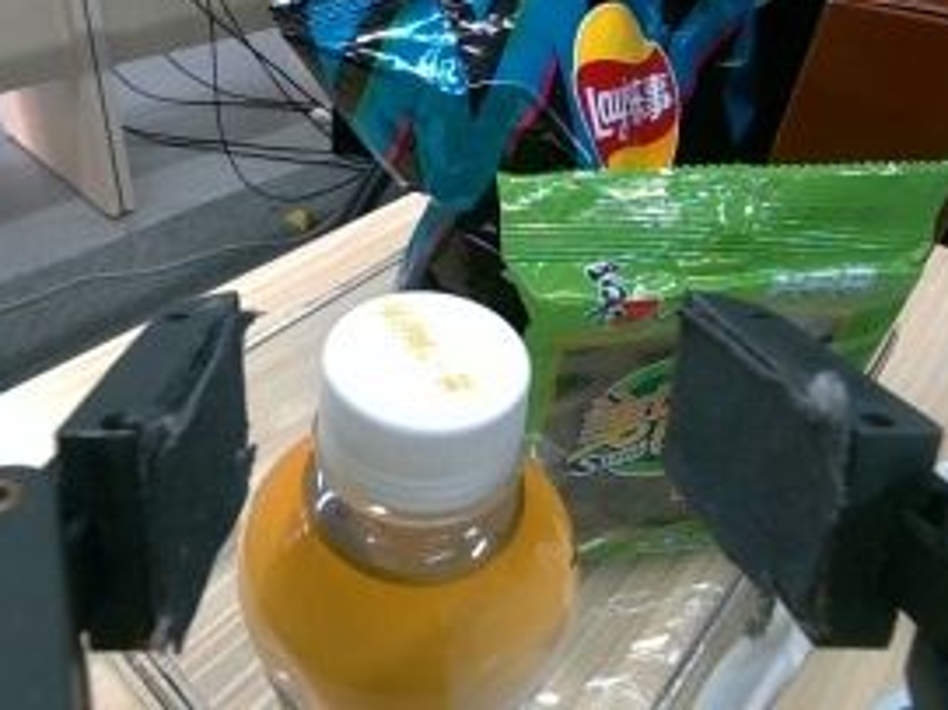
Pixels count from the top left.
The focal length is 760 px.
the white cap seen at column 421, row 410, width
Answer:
1.1 in.
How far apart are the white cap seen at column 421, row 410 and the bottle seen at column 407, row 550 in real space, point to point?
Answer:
1.0 in.
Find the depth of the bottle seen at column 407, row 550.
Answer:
4.3 in.
